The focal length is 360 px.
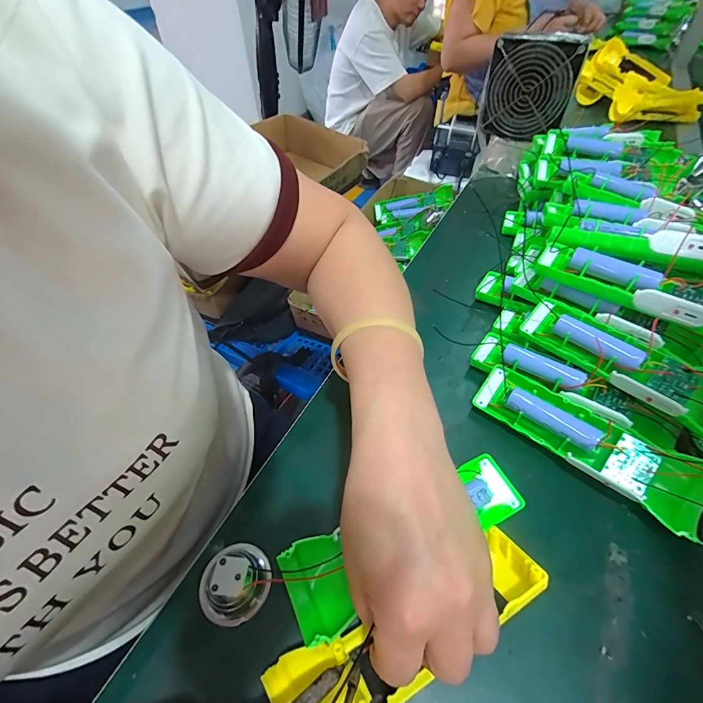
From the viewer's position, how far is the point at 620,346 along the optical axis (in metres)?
0.29

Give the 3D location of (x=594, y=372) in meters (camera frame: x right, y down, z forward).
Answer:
(0.199, 0.017, 0.297)

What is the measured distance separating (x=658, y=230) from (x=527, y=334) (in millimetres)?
154

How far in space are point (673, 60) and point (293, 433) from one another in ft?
5.56

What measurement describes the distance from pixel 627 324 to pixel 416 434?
239mm

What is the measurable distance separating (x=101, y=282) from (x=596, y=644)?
327mm

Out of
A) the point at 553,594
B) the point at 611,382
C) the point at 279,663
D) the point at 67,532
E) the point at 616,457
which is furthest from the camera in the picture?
the point at 611,382

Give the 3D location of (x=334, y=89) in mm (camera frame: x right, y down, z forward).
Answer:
(-87, -1330, 1841)

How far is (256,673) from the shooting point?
207 millimetres

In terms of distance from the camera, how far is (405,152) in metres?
1.91

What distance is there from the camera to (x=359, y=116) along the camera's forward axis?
72.88 inches

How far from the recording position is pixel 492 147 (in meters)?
0.63

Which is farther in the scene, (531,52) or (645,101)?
(645,101)

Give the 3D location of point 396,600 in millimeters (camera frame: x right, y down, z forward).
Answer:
(18, 103, 150)

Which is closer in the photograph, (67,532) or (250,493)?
(67,532)

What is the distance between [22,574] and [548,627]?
27.8cm

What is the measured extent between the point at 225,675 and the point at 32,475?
0.16 metres

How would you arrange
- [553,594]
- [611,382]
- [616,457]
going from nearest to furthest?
[553,594] < [616,457] < [611,382]

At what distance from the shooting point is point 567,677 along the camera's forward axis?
0.20m

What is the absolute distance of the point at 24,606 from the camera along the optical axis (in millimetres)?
156

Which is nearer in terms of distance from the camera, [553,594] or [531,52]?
[553,594]

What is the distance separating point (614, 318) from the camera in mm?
308

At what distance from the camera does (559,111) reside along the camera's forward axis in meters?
0.56
